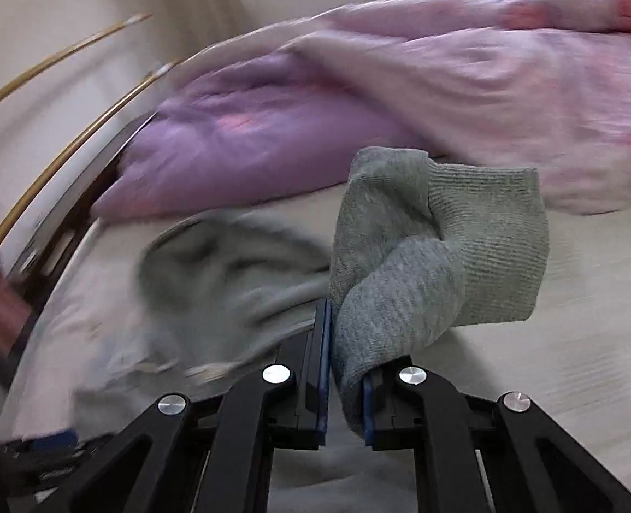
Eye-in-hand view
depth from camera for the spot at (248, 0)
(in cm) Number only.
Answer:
217.9
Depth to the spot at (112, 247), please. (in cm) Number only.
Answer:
67.1
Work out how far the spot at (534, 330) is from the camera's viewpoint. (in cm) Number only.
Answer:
29.8
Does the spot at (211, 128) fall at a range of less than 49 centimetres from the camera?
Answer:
No
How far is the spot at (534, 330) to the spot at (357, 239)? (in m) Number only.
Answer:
0.282
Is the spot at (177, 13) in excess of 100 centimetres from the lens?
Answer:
Yes
